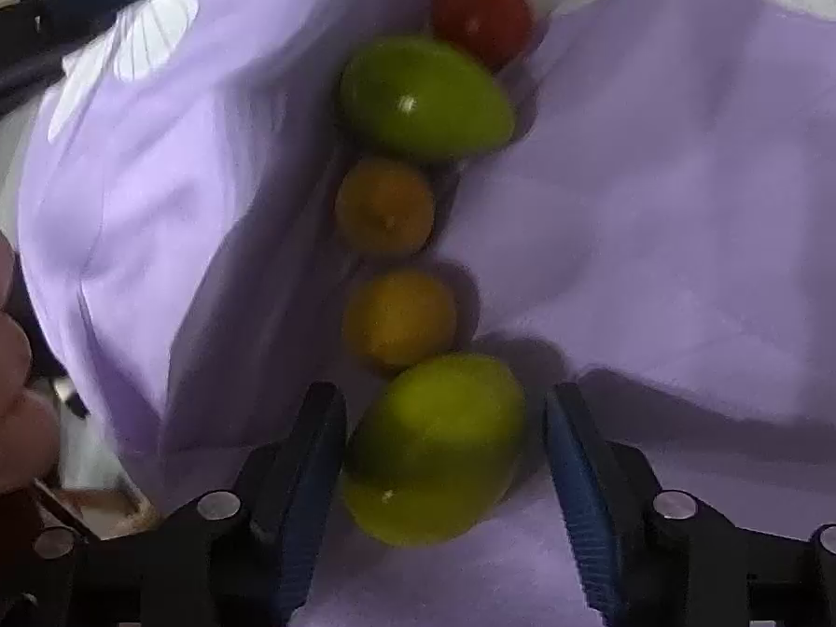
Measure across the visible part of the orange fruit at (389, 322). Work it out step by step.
Actual size ~ 2.8 cm
Opposite edges: (344, 340), (455, 296)
Size in the image = sqrt((455 - 344)**2 + (340 - 296)**2) = 119 px
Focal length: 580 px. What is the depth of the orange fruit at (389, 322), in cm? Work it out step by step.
Distance = focal length * actual size / size in the image = 580 * 2.8 / 119 = 13.6 cm
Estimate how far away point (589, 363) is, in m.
0.123
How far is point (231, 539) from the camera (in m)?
0.069
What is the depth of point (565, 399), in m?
0.104
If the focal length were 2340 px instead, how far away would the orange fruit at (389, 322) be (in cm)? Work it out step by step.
Distance = focal length * actual size / size in the image = 2340 * 2.8 / 119 = 55.1 cm
